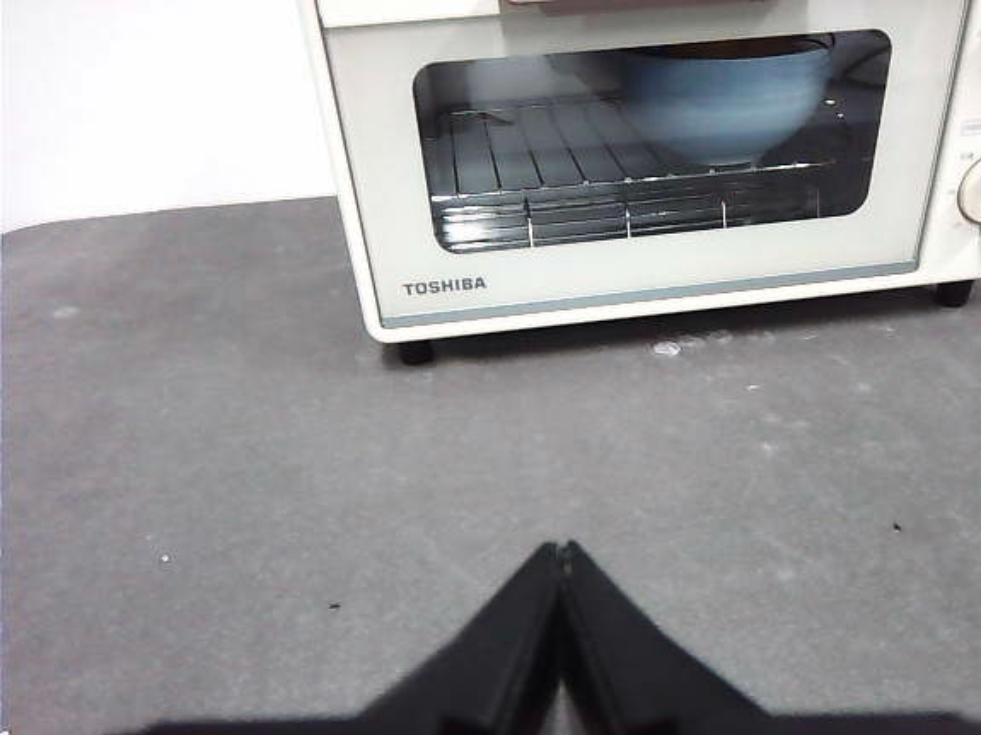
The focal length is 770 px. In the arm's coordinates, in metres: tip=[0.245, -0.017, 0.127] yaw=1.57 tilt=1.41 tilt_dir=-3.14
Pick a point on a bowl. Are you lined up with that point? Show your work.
Bowl: pixel (720, 99)
Where the gripper would land, going straight down: below the picture
Error right in the picture ≈ 0.076 m
Error up in the picture ≈ 0.289 m
Picture right, in the arm's axes = (cos(yaw), sin(yaw)) = (cos(1.57), sin(1.57)) = (0.001, 1.000)
Picture up, in the arm's axes = (-sin(yaw), cos(yaw)) = (-1.000, 0.001)
Move = error right × picture right + error up × picture up = 0.076 × (0.001, 1.000) + 0.289 × (-1.000, 0.001) = (-0.289, 0.076) m
Goal = tip + move = (0.245, -0.017) + (-0.289, 0.076) = (-0.044, 0.059) m
Distance to move = √((-0.289)² + 0.076²) = 0.299 m
Lined up (within 0.02 m)? 0.299 ≥ 0.02, so no
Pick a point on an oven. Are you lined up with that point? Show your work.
Oven: pixel (681, 256)
Where the gripper would land, going straight down: below the picture
Error right in the picture ≈ 0.061 m
Error up in the picture ≈ 0.294 m
Picture right, in the arm's axes = (cos(yaw), sin(yaw)) = (cos(1.57), sin(1.57)) = (0.001, 1.000)
Picture up, in the arm's axes = (-sin(yaw), cos(yaw)) = (-1.000, 0.001)
Move = error right × picture right + error up × picture up = 0.061 × (0.001, 1.000) + 0.294 × (-1.000, 0.001) = (-0.294, 0.061) m
Goal = tip + move = (0.245, -0.017) + (-0.294, 0.061) = (-0.049, 0.044) m
Distance to move = √((-0.294)² + 0.061²) = 0.300 m
Lined up (within 0.02 m)? 0.300 ≥ 0.02, so no
